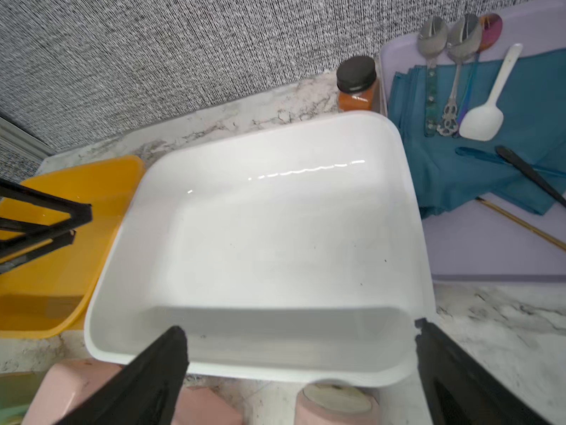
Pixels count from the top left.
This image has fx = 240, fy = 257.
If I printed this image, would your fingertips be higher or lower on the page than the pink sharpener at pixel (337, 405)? higher
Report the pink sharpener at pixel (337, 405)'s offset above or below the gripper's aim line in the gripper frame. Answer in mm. 94 mm down
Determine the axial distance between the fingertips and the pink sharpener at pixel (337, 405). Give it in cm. 2.5 cm
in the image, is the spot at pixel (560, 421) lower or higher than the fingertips lower
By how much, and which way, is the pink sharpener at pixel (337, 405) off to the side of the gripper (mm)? 24 mm to the right
